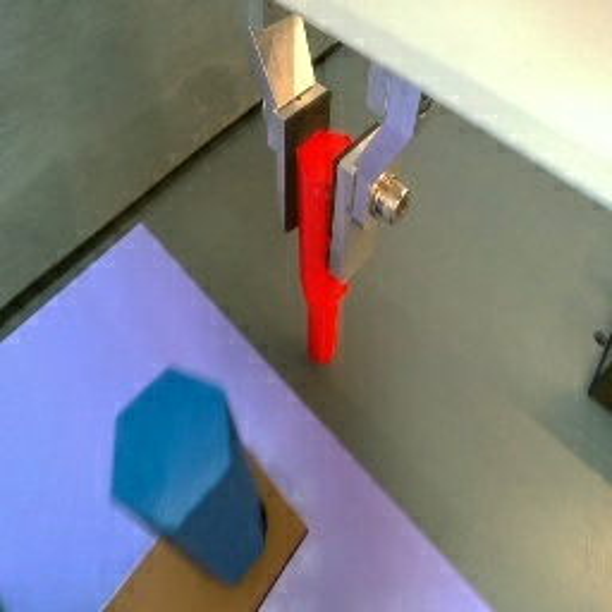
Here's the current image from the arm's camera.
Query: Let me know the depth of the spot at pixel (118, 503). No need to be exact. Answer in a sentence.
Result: The range from the camera to the spot at pixel (118, 503) is 6 cm.
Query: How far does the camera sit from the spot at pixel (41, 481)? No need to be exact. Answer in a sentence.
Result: The camera is separated from the spot at pixel (41, 481) by 13 cm.
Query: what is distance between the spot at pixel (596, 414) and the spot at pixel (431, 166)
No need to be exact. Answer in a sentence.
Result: A string stretched from the spot at pixel (596, 414) to the spot at pixel (431, 166) would measure 16 cm.
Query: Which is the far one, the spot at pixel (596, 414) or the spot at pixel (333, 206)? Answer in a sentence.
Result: When the spot at pixel (596, 414) and the spot at pixel (333, 206) are compared by camera distance, the farther is the spot at pixel (596, 414).
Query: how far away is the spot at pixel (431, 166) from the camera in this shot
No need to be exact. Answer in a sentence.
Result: The spot at pixel (431, 166) appears at a camera distance of 28 cm.
